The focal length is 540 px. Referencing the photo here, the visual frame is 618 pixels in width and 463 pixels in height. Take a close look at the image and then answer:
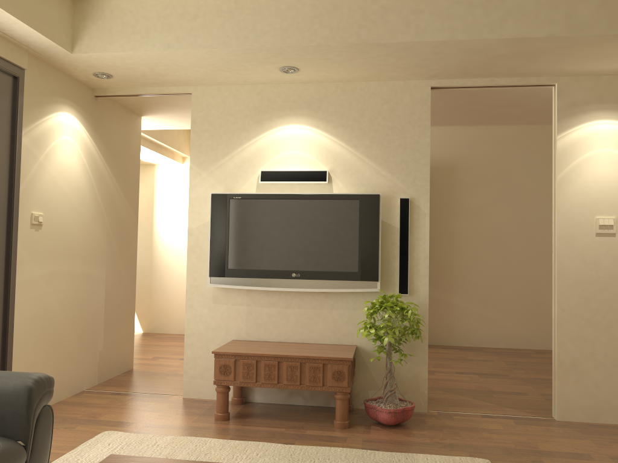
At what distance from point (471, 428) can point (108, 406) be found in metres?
2.71

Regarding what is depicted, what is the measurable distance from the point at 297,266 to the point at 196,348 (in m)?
1.10

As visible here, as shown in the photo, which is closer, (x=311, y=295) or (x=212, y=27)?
(x=212, y=27)

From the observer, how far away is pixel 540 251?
7.14 metres

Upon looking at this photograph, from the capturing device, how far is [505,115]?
17.2 feet

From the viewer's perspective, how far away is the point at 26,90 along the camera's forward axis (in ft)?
12.5

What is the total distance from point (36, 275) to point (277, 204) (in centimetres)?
186

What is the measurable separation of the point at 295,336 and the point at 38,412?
2232 millimetres

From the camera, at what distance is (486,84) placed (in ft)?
13.7

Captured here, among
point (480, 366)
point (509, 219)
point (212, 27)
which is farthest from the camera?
point (509, 219)

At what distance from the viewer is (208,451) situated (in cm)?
323

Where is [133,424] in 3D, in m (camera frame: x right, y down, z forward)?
(-1.22, 1.34, 3.71)

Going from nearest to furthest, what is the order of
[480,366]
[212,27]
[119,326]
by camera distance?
[212,27], [119,326], [480,366]

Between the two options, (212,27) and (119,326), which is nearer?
(212,27)

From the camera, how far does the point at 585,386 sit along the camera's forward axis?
13.0ft

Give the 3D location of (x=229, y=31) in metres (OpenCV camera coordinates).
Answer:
(-0.54, -1.37, 3.66)

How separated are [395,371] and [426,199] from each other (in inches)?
53.7

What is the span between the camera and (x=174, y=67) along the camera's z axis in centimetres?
407

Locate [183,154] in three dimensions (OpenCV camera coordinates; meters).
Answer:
(-1.80, -1.11, 7.71)

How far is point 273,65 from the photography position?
3.97m

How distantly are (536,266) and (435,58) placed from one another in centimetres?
434

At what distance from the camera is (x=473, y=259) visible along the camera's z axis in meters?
7.26

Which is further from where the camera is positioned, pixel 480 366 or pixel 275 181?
pixel 480 366
